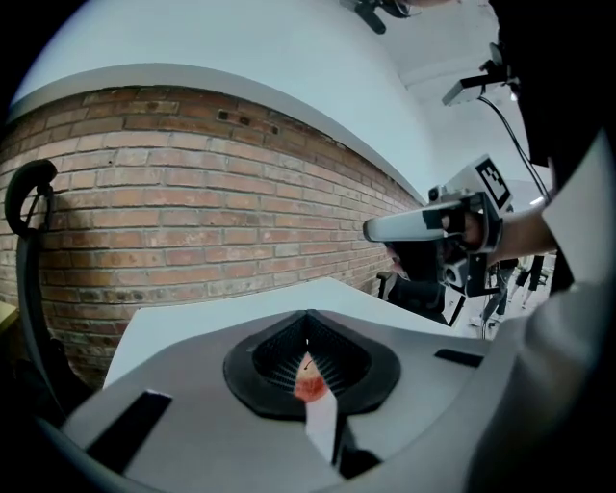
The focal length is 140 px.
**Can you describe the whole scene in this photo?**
A wide-angle camera looks over a grey plate with a black ribbed, pointed part in the middle and a small reddish and white item in front of it. Behind it are a white flat surface and a wall with brick below and white above. On the right, an arm reaches in with a handheld device that carries a black-and-white square marker.

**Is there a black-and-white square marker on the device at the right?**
Yes, there is.

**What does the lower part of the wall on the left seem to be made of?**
Reddish-brown bricks

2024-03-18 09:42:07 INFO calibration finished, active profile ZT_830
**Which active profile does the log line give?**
The active profile is ZT_830.

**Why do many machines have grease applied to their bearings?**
Grease reduces friction and wear between the moving parts.

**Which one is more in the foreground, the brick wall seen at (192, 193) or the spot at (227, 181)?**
The brick wall seen at (192, 193)

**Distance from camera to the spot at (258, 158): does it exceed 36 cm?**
Yes

